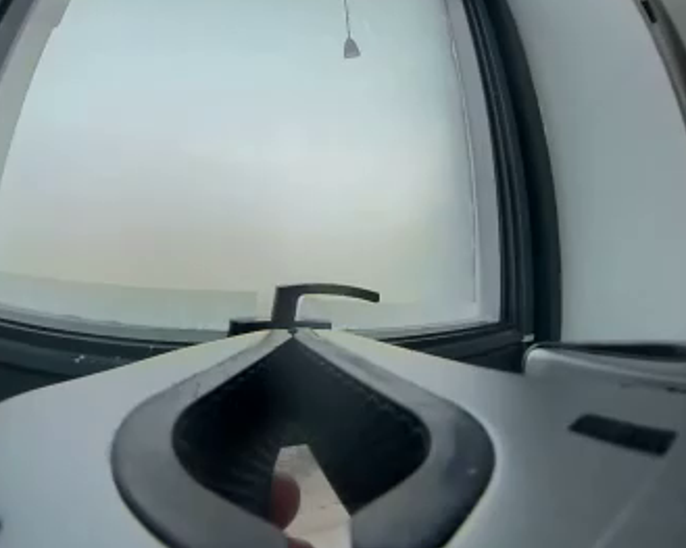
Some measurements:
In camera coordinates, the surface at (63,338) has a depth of 23.0 cm.
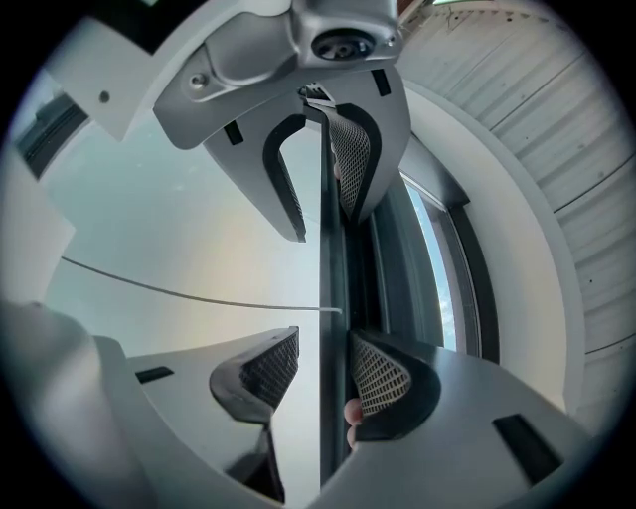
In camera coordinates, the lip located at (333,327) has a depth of 10.4 cm.
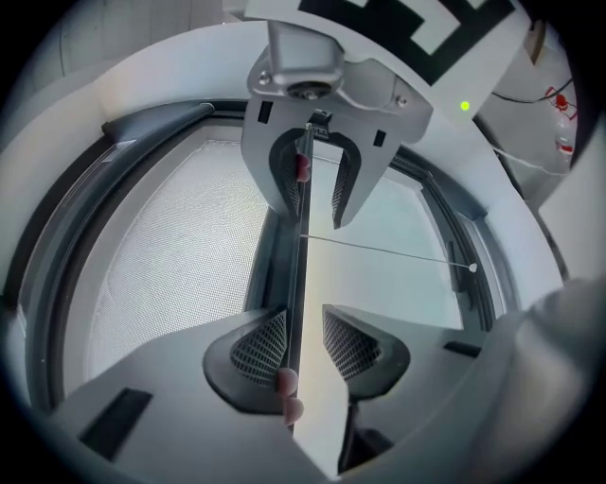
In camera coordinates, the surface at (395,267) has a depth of 24.7 cm.
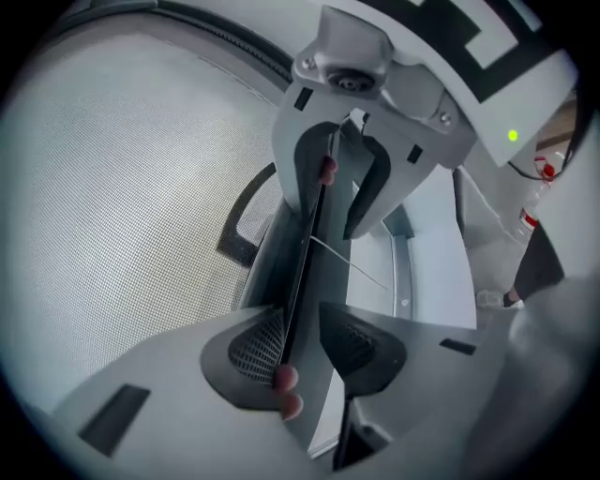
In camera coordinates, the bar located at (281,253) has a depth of 11.0 cm.
